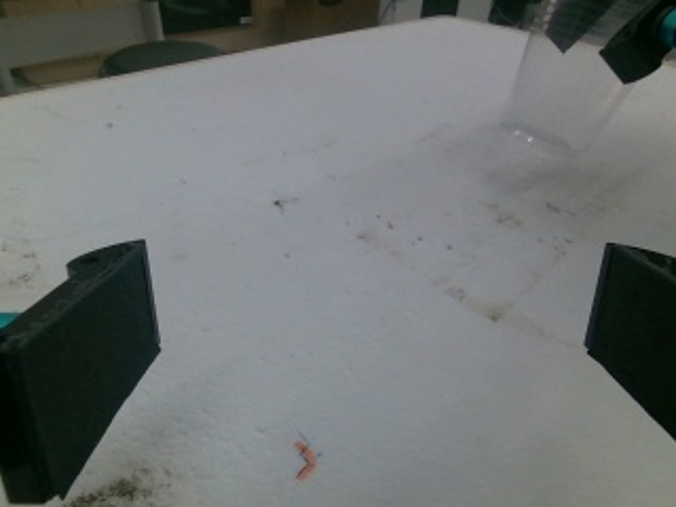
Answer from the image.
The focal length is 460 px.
Of the two, the point at (355, 237) and the point at (24, 151), the farther is the point at (24, 151).
Between the point at (613, 396) and the point at (197, 254), the nearer to the camera turns out to be the point at (613, 396).
Along the camera's viewing axis, the point at (412, 317) is 18 cm out.
The depth at the point at (408, 307) is 18 cm.
The camera's distance to the point at (421, 271) comes out to 20 cm.
From the point at (613, 396) to the point at (412, 317) it is 7 cm.
